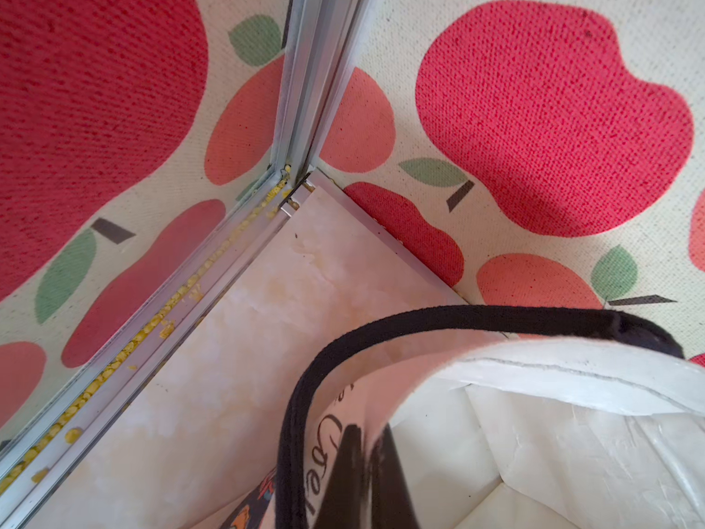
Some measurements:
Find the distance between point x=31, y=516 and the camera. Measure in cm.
around 22.4 cm
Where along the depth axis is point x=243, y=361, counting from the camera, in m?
around 0.291 m
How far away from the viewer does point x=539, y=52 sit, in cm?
around 18.2 cm
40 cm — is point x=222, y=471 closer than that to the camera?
yes
